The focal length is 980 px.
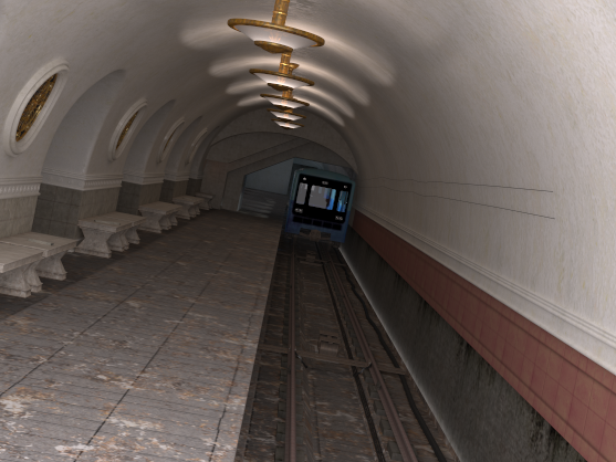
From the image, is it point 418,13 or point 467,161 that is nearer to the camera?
point 418,13

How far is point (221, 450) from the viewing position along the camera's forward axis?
262 inches

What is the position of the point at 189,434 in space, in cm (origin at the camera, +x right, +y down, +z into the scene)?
(-81, 140, 688)

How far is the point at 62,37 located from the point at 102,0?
61 cm

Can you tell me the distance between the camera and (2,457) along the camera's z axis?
5.79 m

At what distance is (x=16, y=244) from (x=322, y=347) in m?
6.76

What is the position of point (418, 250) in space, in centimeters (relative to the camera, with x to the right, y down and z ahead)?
(195, 34, 1726)

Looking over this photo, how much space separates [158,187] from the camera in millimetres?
24314

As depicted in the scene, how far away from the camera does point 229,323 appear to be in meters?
11.7

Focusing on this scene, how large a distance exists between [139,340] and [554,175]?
4311 millimetres

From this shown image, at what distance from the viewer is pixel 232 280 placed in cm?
1588

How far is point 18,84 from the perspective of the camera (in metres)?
10.3

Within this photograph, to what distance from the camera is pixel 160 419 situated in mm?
7138

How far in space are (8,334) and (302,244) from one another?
32978mm

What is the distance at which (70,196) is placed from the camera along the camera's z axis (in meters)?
15.5

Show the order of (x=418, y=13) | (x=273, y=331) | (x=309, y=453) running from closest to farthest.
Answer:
(x=418, y=13) → (x=309, y=453) → (x=273, y=331)

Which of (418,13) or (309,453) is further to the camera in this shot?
(309,453)

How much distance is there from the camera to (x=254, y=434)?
11.0m

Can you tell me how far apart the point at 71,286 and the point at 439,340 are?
5227 mm

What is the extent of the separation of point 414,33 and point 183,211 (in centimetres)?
1777

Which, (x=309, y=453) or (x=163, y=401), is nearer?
(x=163, y=401)

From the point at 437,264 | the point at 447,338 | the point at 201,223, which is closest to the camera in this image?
the point at 447,338

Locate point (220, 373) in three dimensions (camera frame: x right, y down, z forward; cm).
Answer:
(-78, 128, 899)
